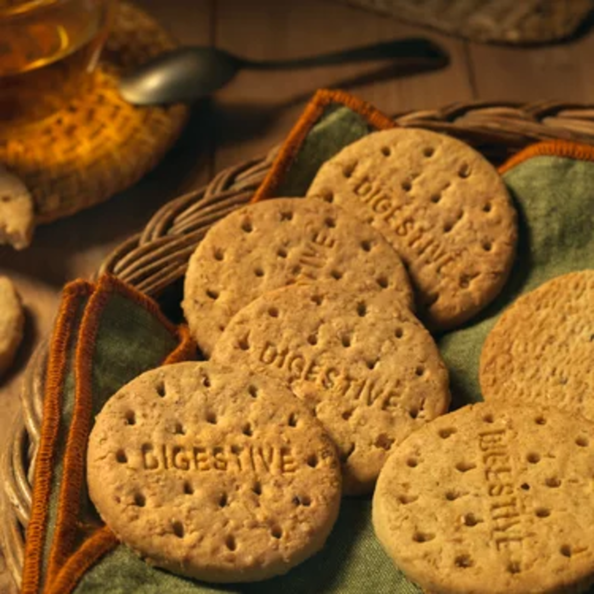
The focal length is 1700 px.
(1) So how much further back is the spoon handle located at x=363, y=55 than the round biscuit located at x=214, y=473, then?
Solution: About 0.201m further away.
(2) Camera distance of pixel x=32, y=91?
Solution: About 0.585m from the camera.
(3) What's the 3D distance the round biscuit located at x=214, y=473 to pixel x=536, y=14?
Solution: Around 0.277m.
